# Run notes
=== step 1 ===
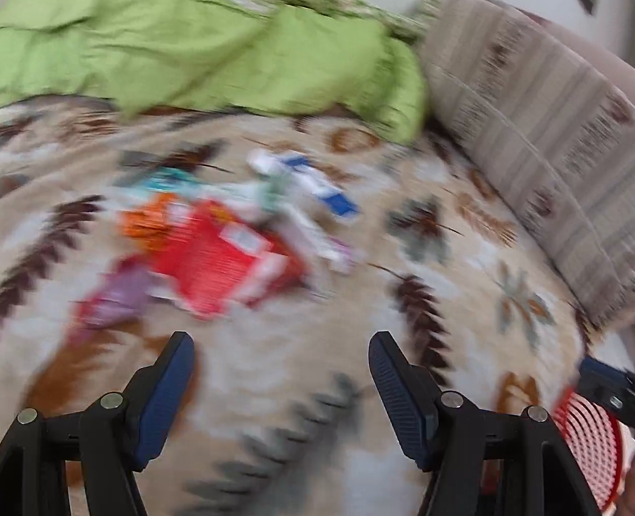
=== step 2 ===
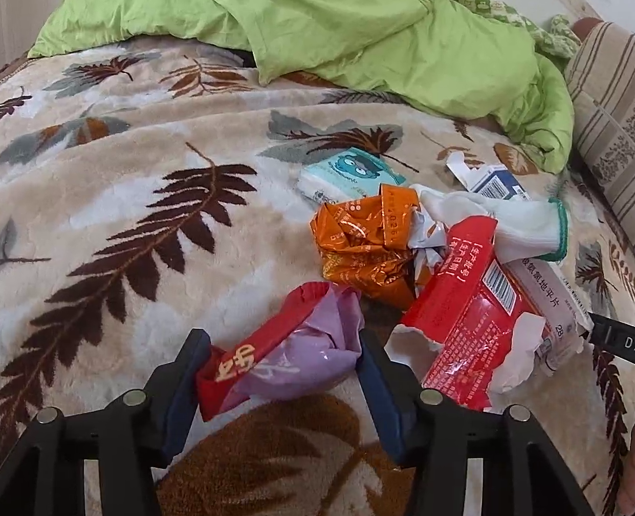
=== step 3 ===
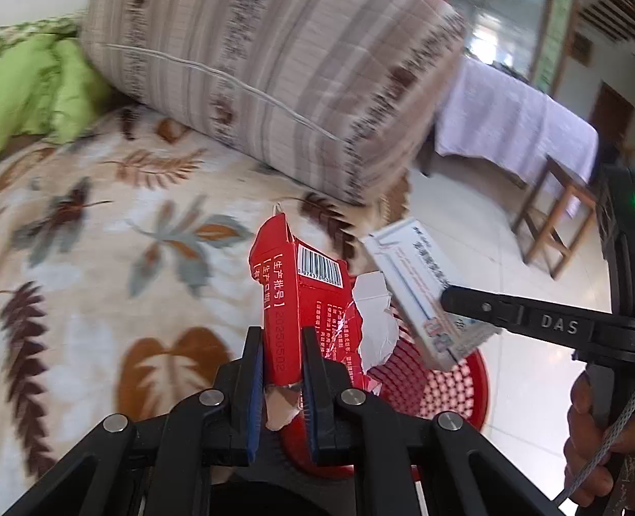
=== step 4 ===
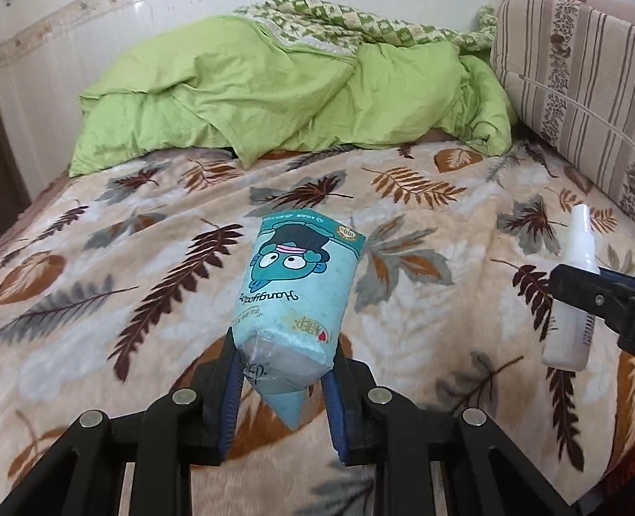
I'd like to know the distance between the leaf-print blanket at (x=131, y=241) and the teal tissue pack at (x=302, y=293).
33.8 centimetres
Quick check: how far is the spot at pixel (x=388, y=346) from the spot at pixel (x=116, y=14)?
109.0 centimetres
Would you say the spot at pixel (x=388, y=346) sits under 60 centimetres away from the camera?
yes
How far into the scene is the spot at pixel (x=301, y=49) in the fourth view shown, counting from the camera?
57.5 centimetres
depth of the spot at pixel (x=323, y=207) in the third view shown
42.5 centimetres
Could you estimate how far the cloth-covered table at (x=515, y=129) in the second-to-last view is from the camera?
138.5 centimetres
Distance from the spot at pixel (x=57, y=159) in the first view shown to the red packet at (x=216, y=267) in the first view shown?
29.7 centimetres
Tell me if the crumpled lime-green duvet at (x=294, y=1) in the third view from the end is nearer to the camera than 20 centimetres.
no
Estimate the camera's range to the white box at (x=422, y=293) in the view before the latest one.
21.6 centimetres
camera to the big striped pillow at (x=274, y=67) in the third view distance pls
36.0 centimetres
